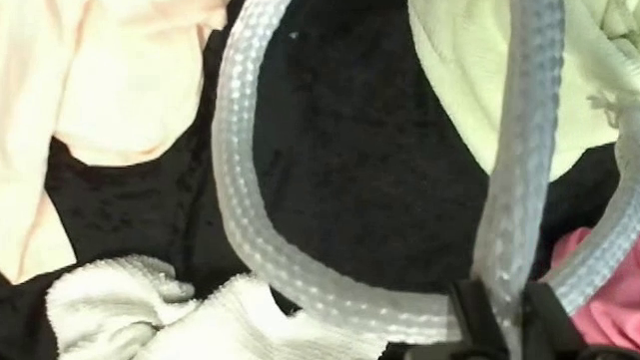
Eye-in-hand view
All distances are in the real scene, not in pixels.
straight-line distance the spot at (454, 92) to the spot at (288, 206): 13.1 centimetres
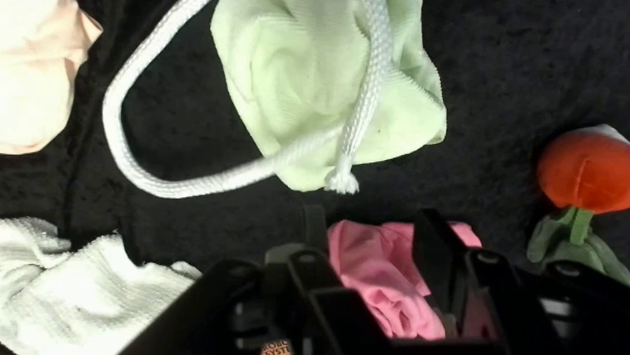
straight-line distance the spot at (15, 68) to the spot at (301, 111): 21.1 centimetres
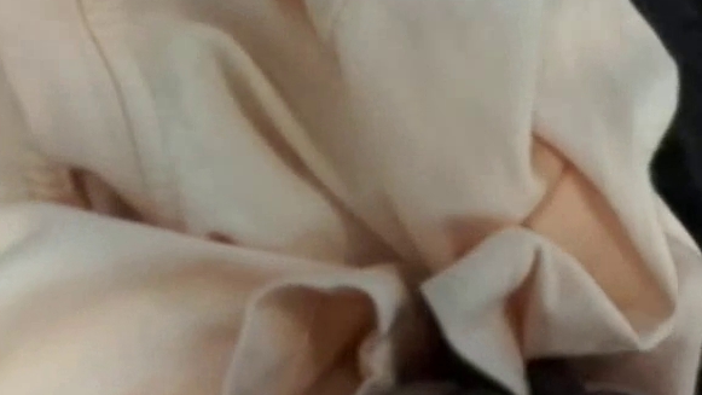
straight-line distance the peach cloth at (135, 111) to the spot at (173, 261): 2.7 centimetres
